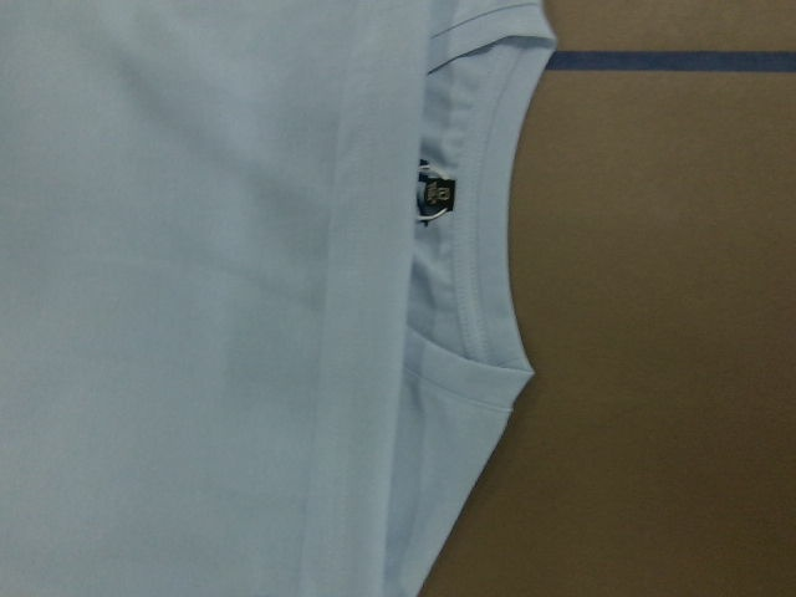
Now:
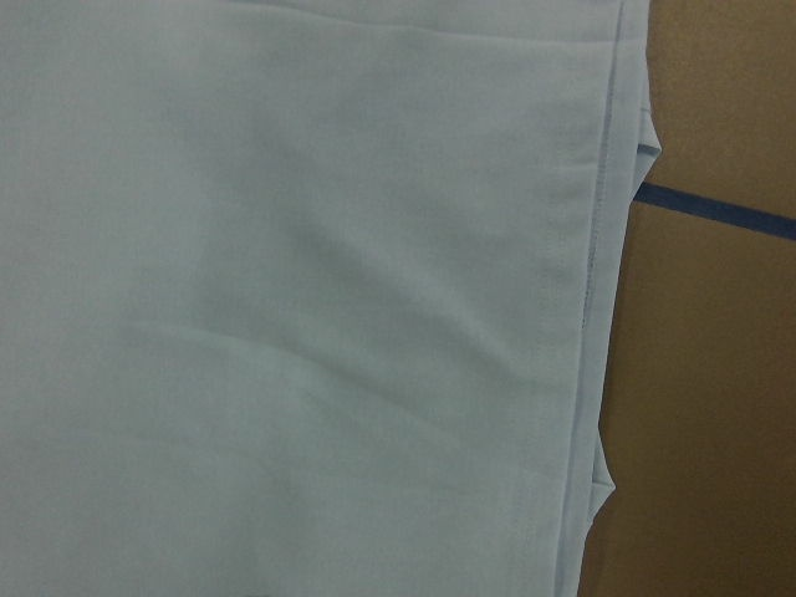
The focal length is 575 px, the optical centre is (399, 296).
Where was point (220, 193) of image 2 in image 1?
[166, 154]
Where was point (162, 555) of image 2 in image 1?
[155, 494]
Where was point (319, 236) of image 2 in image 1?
[256, 172]
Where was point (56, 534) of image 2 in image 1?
[61, 491]
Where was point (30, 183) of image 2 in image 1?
[8, 184]
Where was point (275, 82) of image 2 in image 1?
[202, 48]
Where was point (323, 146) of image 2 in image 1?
[251, 92]
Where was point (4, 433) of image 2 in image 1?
[8, 406]
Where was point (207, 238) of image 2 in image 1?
[159, 195]
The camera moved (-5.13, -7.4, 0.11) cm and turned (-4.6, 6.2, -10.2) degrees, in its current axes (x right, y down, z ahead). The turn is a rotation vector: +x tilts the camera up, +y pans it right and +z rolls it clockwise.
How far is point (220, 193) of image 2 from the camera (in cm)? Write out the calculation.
Same point in image 1: (166, 154)
Lens distortion: small
Corrected for the turn = (166, 154) rotated by (4.6, -6.2, 10.2) degrees = (119, 47)
Parallax in y = 47 - 193 = -146 px
Pixels from centre = 47 - 296 = -249 px
Depth = (focal length * move down - pixels from centre * move ahead) / parallax = (575 * (-7.4) - (-249) * 0.11) / (-146) = (-4255 - (-27.39)) / (-146) = -4227.61 / (-146) = 29.0 cm
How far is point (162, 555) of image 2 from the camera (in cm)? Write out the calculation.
Same point in image 1: (155, 494)
Lens distortion: small
Corrected for the turn = (155, 494) rotated by (4.6, -6.2, 10.2) degrees = (55, 400)
Parallax in y = 400 - 555 = -155 px
Pixels from centre = 400 - 296 = 104 px
Depth = (focal length * move down - pixels from centre * move ahead) / parallax = (575 * (-7.4) - 104 * 0.11) / (-155) = (-4255 - 11.44) / (-155) = -4266.44 / (-155) = 27.5 cm
